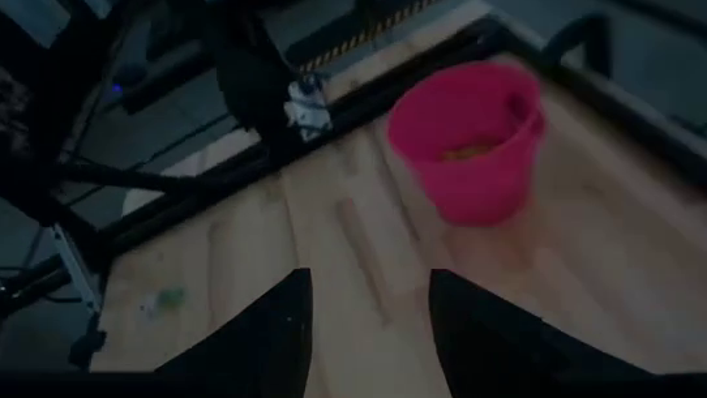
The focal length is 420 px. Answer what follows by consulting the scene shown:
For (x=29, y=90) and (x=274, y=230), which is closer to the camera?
(x=274, y=230)

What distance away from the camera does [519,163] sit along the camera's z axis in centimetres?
39.0

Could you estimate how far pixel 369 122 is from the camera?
662mm

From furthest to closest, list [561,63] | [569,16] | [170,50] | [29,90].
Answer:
[29,90] > [569,16] > [170,50] > [561,63]

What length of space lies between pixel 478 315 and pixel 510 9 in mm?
2564

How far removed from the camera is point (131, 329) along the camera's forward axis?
1.867 feet

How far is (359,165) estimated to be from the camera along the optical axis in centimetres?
60.5

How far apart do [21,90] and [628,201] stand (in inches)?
158.05

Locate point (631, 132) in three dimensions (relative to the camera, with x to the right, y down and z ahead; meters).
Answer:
(0.290, -0.069, 0.454)

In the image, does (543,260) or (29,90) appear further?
(29,90)

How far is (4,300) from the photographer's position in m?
0.713

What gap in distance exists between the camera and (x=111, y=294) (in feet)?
2.101

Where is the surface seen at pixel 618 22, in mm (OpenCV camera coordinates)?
(1143, -760, 1889)

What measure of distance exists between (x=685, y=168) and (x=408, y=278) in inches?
10.90

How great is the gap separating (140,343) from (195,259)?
13.5 centimetres

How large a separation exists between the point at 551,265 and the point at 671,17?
6.350 feet

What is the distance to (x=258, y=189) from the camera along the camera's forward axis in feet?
2.172

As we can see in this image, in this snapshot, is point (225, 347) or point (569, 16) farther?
point (569, 16)

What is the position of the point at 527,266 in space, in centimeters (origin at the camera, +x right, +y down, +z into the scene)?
(16.6, 6.5, 40.8)

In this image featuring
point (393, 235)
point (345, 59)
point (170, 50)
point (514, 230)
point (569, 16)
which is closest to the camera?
point (514, 230)

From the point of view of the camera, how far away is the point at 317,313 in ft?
1.530

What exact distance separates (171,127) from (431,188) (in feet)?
9.135

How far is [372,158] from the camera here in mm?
603
